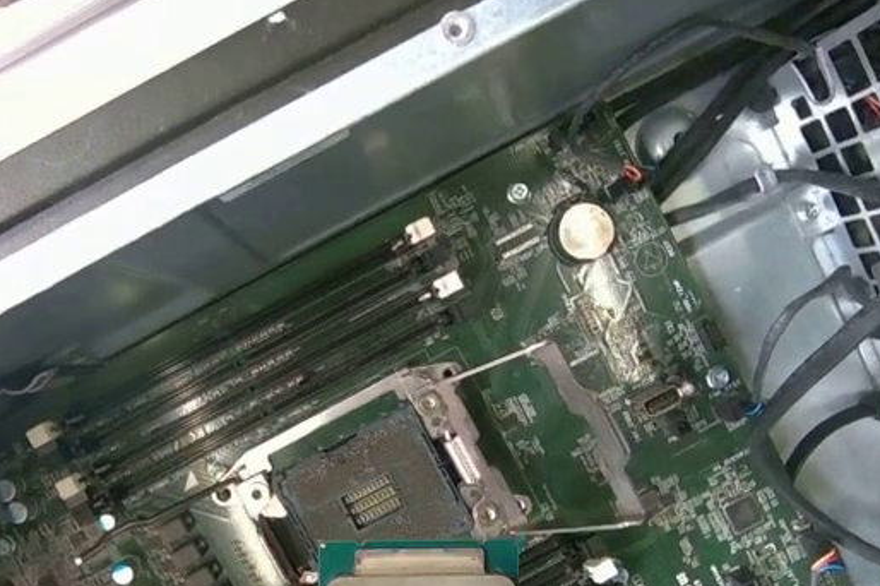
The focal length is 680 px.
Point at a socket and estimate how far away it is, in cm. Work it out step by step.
Position in the image: (370, 501)
Edges: (308, 533), (442, 464)
Apparent span = sqrt((442 - 308)^2 + (533 - 464)^2) = 151 px
Real span ≈ 5.6 cm
Distance from the camera = focal length * real span / apparent span = 680 * 5.6 / 151 = 25.2 cm
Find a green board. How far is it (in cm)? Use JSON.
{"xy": [725, 530], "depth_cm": 25.8}
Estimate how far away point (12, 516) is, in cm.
24.4
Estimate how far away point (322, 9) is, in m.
0.095
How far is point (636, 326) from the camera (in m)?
0.252
